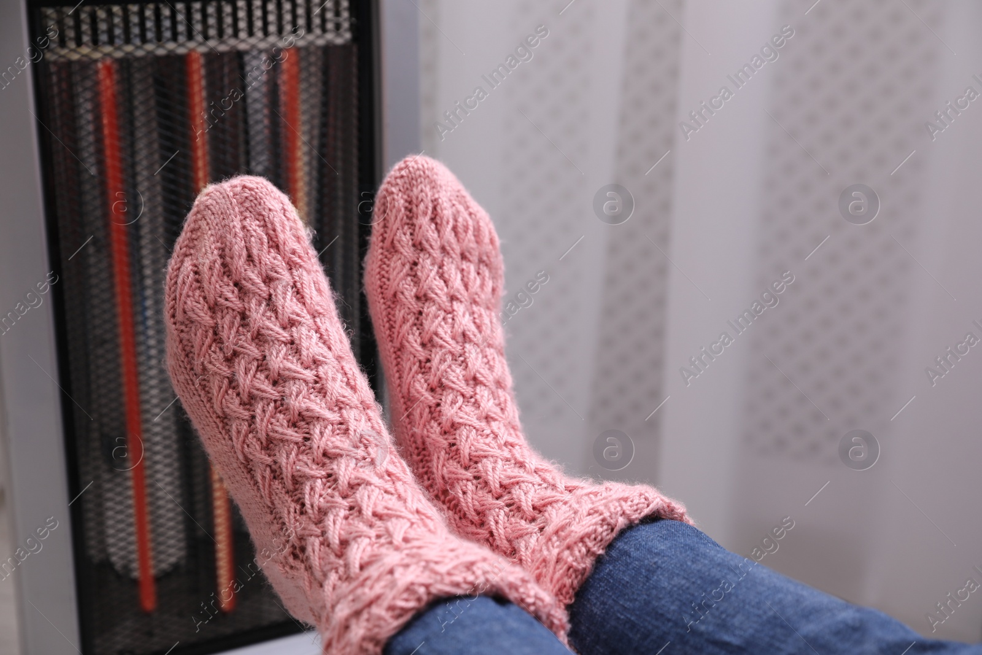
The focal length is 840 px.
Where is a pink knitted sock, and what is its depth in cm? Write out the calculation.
Pixel: (475, 388)
Edge pixels: (385, 180), (569, 600)
Size in pixels = √((569 - 385)² + (600 - 180)²) = 459 px
Physical size ≈ 25.1 cm
Distance = focal length · physical size / size in pixels = 840 · 25.1 / 459 = 45.9 cm
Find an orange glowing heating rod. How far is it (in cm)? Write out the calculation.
Pixel: (218, 486)
Edge pixels: (194, 50), (226, 608)
Size in pixels = √((226 - 194)² + (608 - 50)²) = 559 px
Physical size ≈ 30.3 cm
Distance = focal length · physical size / size in pixels = 840 · 30.3 / 559 = 45.5 cm
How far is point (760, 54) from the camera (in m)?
0.543
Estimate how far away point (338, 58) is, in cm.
42.0
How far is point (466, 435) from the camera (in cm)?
43.4
